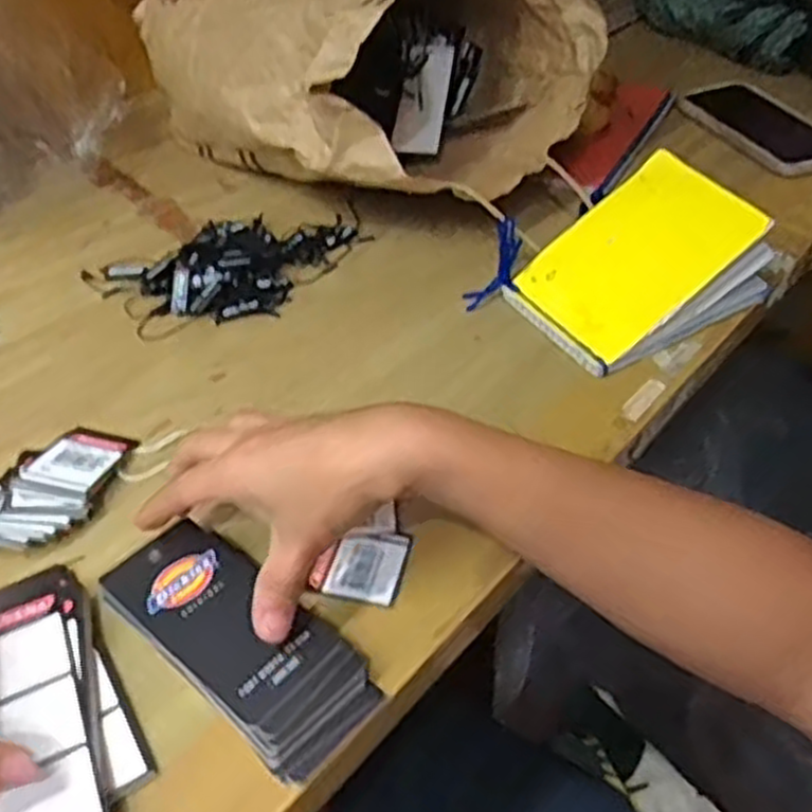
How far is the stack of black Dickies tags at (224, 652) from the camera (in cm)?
36.1
